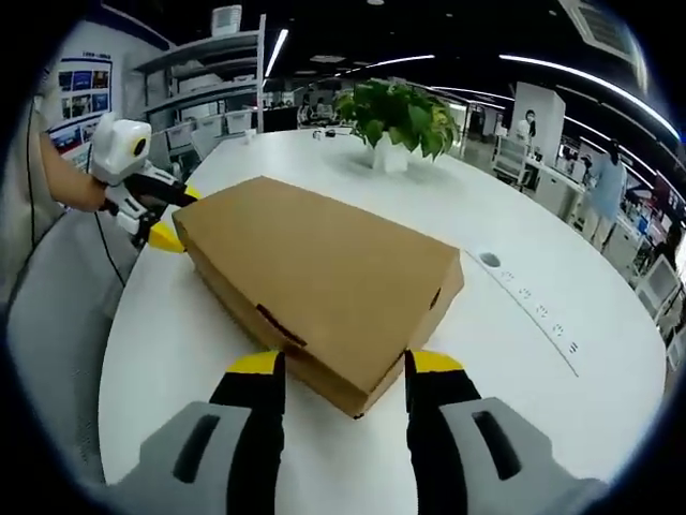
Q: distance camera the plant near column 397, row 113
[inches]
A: ~19.6 in
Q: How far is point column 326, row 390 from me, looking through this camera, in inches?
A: ~4.5 in
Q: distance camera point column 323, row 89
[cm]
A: ~531.0 cm
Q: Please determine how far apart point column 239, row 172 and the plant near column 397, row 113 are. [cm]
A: ~51.4 cm
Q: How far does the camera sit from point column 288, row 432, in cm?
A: ~13.6 cm
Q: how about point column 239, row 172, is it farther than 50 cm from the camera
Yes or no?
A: Yes
